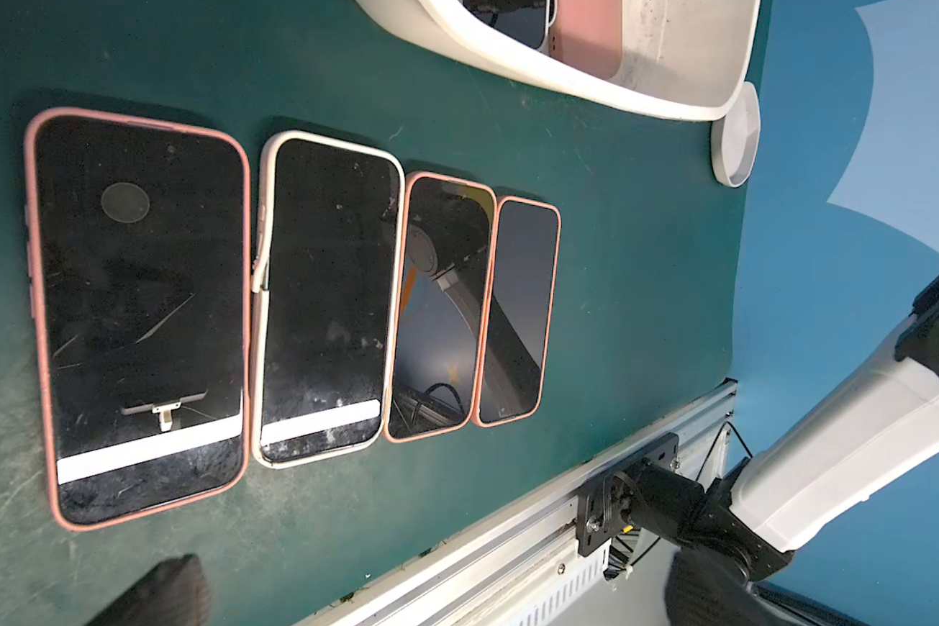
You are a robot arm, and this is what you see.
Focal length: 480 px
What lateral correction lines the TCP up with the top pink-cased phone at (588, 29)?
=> 11.0 cm to the right
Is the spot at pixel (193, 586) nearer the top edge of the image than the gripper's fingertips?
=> no
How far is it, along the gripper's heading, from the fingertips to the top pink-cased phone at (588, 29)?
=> 33.2 cm
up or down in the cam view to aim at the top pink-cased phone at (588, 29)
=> up
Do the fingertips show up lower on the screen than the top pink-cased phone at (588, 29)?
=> yes
